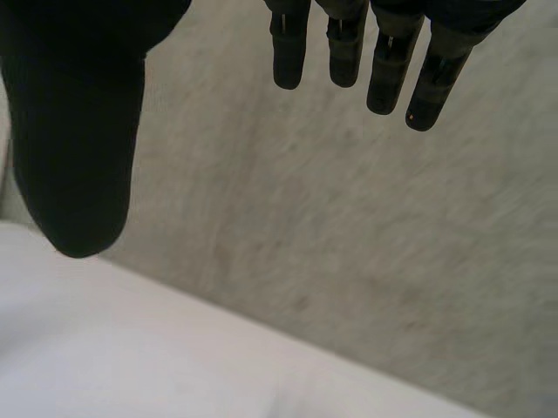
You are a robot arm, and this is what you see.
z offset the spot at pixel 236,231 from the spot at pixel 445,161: 10.8 centimeters.
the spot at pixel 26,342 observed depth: 45.8 centimeters.
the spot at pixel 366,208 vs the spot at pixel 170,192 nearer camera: The spot at pixel 366,208.
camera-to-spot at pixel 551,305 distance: 55.7 centimeters.
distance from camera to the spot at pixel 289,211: 66.4 centimeters.
